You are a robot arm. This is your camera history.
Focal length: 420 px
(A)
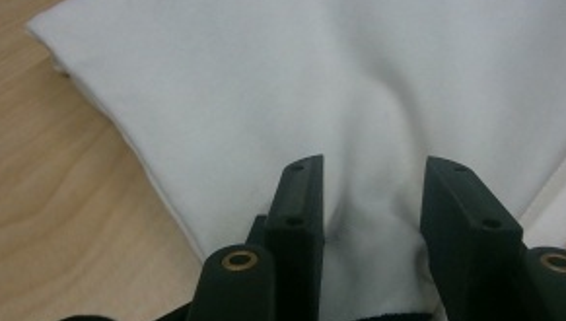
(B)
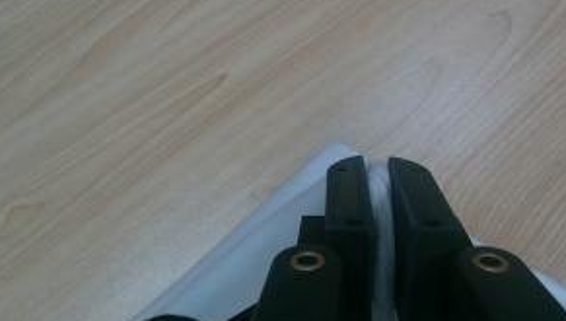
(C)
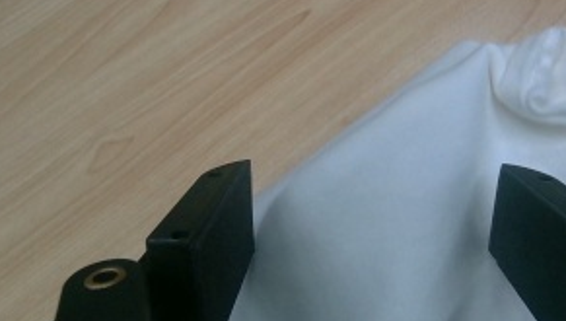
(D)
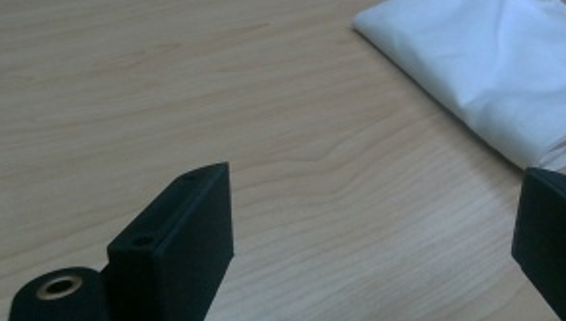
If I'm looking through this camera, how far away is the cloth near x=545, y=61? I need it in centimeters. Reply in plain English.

25.3 cm.

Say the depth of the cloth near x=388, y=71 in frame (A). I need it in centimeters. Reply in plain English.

Maybe 13.2 cm.

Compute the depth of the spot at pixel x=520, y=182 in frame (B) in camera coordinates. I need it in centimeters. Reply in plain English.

I'd estimate 14.7 cm.

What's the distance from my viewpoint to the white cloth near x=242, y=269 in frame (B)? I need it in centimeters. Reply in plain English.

Close to 15.0 cm.

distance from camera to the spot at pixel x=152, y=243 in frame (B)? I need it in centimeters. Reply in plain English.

That's 16.7 cm.

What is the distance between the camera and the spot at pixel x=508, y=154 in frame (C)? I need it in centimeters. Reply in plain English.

The camera is 11.3 cm from the spot at pixel x=508, y=154 in frame (C).

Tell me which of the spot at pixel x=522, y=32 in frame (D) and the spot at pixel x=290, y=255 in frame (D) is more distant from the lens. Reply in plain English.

The spot at pixel x=522, y=32 in frame (D) is the farther one.

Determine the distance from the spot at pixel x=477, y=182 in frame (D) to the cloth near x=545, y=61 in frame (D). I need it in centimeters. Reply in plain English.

Around 11.1 cm.

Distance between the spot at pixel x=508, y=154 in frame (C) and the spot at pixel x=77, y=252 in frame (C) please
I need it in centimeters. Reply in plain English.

My estimate is 15.0 cm.

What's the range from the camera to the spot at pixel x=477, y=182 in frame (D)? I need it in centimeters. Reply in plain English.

It's 20.8 cm away.

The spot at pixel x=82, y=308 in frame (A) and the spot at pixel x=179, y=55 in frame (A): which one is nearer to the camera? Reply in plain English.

The nearer one is the spot at pixel x=82, y=308 in frame (A).

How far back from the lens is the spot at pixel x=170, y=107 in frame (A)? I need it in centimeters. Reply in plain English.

That's 14.1 cm.

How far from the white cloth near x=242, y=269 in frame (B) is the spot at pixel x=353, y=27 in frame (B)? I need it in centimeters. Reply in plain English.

Estimated: 11.8 cm.

